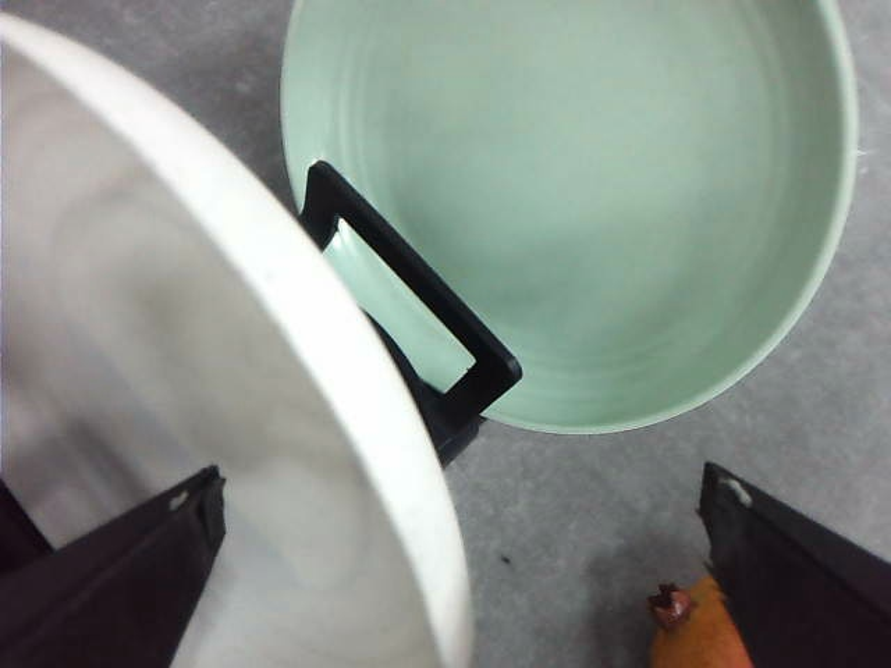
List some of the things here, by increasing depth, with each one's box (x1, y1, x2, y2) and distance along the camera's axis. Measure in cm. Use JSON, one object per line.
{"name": "light green plate", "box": [283, 0, 856, 433], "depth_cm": 22.2}
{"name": "orange pomegranate", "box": [649, 576, 753, 668], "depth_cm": 23.6}
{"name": "black plastic clip", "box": [299, 161, 522, 465], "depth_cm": 26.0}

